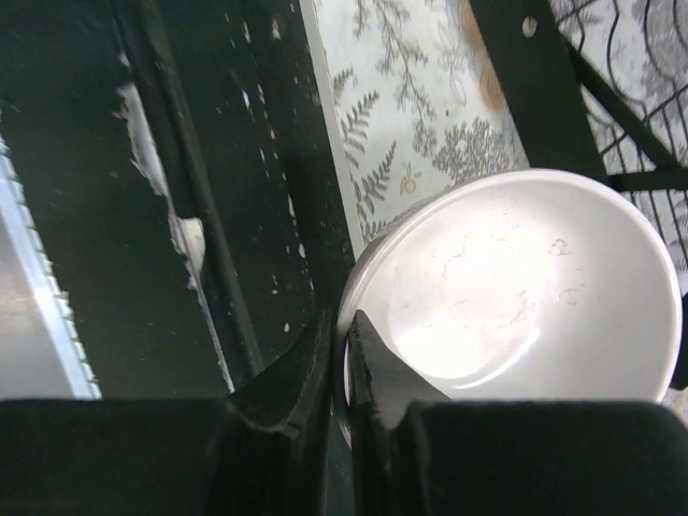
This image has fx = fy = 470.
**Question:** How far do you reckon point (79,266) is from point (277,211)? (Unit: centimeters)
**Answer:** roughly 9.8cm

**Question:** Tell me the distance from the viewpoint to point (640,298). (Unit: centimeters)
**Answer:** roughly 14.9cm

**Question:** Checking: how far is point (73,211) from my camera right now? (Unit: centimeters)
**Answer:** roughly 20.7cm

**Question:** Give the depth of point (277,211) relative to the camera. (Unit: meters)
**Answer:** roughly 0.249m

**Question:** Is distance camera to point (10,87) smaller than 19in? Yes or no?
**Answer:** yes

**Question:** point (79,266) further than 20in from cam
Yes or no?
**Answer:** no

